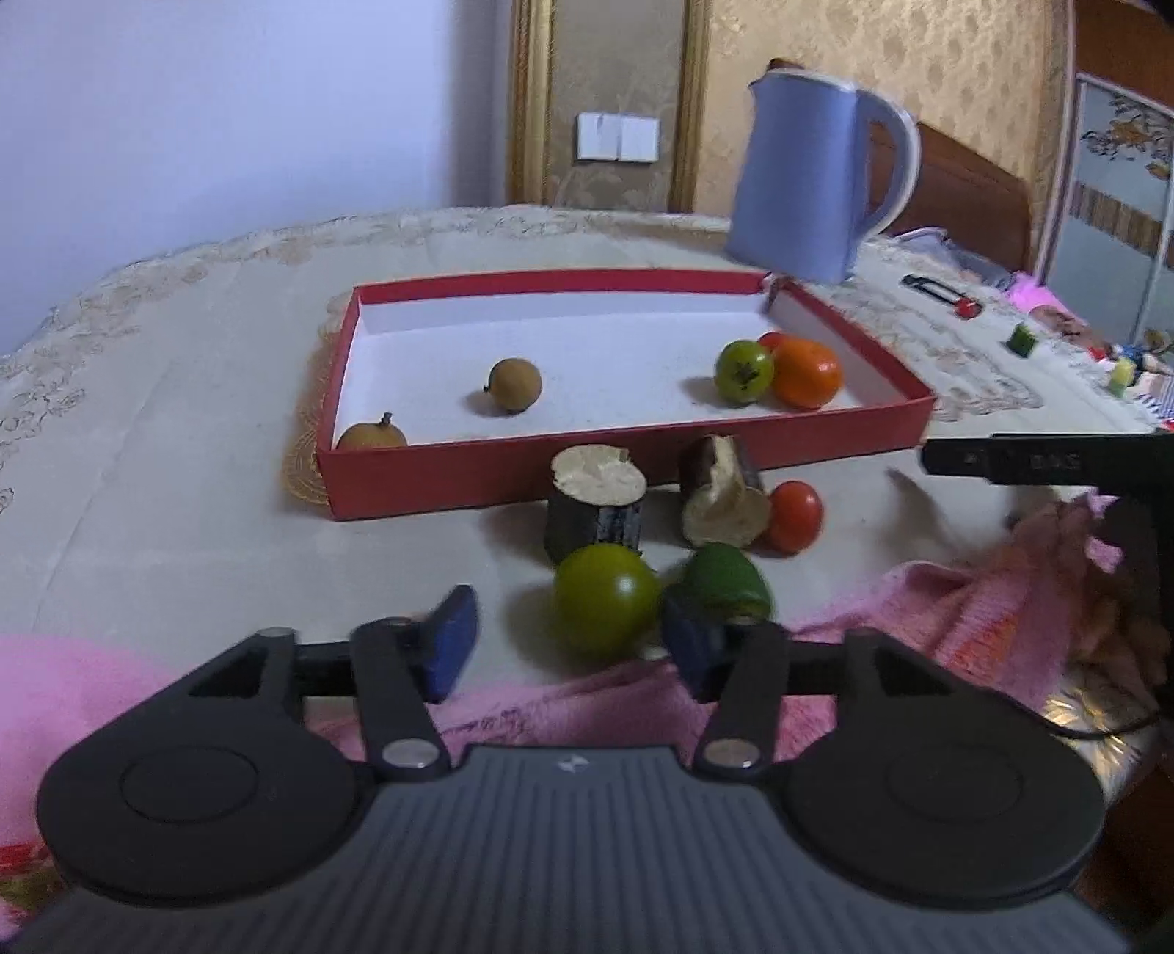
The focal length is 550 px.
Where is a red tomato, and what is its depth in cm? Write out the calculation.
Pixel: (793, 514)
Endpoints: (785, 556), (803, 481)
Span in the image = sqrt((803 - 785)^2 + (556 - 481)^2) = 77 px
Actual span: about 3.0 cm
Depth = focal length * actual span / span in the image = 550 * 3.0 / 77 = 21.4 cm
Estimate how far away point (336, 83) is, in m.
0.71
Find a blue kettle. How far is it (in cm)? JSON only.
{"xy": [815, 175], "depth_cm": 46.7}
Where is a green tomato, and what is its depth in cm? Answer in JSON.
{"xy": [606, 608], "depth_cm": 14.3}
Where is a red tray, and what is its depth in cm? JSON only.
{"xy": [441, 476], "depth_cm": 20.1}
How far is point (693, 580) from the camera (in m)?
0.15
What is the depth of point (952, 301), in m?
0.56
